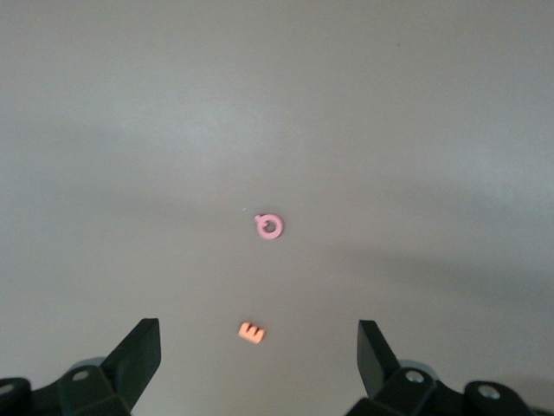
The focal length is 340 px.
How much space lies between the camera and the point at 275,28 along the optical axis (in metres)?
0.413

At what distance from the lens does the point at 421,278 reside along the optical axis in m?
0.431

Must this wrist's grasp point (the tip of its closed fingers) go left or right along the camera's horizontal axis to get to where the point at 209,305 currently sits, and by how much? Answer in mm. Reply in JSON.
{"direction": "left", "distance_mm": 92}

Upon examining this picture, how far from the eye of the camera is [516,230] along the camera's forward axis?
404 millimetres

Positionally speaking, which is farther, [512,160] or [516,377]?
[516,377]

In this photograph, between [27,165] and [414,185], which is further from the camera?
[27,165]

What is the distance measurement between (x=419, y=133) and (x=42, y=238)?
22.03 inches

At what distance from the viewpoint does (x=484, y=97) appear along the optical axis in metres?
0.388

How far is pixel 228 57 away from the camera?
427 millimetres

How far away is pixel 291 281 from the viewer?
458 millimetres

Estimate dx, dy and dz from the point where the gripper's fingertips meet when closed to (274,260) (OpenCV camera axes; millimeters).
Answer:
(4, 4, 293)

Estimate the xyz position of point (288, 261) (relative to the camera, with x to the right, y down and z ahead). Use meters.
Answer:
(0.012, 0.067, 0.455)

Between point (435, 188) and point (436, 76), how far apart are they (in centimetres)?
13.2

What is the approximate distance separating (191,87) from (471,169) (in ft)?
1.203

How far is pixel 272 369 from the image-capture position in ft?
1.583

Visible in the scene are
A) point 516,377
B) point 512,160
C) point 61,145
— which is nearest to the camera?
point 512,160

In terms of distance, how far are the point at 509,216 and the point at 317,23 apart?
1.082 ft

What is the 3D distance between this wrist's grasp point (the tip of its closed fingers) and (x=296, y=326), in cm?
32.0

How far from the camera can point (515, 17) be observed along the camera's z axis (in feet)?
1.222

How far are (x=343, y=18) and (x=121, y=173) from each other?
14.05 inches

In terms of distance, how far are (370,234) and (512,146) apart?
19.4 centimetres

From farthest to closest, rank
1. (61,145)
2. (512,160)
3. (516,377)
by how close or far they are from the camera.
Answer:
1. (61,145)
2. (516,377)
3. (512,160)

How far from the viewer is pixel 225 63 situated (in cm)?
42.9

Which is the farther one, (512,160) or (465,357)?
(465,357)

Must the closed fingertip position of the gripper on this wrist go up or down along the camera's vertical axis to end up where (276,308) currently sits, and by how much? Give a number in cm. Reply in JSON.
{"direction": "down", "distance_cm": 7.2}

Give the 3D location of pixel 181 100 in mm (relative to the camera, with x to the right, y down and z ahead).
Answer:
(-131, -147, 445)

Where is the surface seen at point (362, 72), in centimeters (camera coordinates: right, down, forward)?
(10.0, -16.9, 40.5)
